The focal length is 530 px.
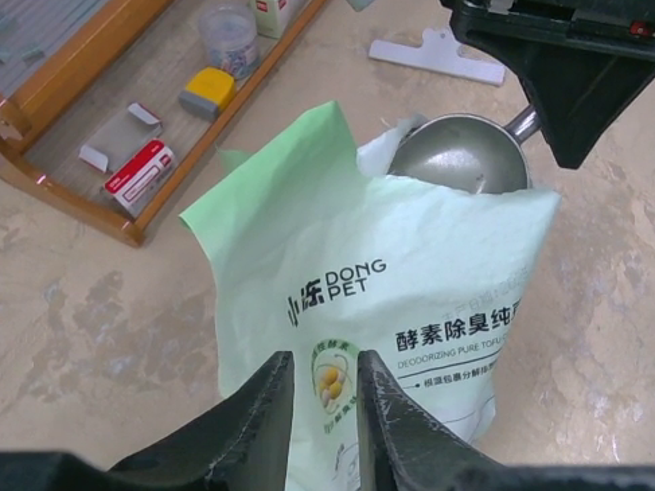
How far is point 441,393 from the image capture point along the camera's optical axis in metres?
0.274

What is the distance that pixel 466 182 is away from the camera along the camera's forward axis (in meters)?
0.303

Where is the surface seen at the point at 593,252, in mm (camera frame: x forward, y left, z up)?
(478, -250, -6)

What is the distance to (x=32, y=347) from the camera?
46.8 centimetres

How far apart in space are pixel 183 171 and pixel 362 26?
27.6cm

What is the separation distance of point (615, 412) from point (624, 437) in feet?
0.069

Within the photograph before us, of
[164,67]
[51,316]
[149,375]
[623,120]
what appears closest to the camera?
[149,375]

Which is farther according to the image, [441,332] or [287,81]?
[287,81]

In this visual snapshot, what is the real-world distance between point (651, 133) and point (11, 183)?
65.6cm

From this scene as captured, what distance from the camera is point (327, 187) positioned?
233mm

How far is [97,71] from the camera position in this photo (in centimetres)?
59.3

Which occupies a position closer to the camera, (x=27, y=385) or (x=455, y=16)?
(x=455, y=16)

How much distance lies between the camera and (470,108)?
1.832 ft

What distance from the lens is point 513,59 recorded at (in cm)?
24.7

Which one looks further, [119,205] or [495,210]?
[119,205]

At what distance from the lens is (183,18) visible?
63.6 cm

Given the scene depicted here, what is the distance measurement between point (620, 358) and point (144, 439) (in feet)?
1.343

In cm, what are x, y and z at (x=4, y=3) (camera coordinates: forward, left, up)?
(43.8, 25.7, 19.2)

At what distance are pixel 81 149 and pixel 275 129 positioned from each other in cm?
19.1

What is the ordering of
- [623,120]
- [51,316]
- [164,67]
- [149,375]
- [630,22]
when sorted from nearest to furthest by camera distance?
[630,22] → [149,375] → [51,316] → [623,120] → [164,67]

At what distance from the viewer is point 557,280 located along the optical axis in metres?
0.468

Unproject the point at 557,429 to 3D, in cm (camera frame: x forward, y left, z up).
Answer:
(41.2, -18.9, -15.1)
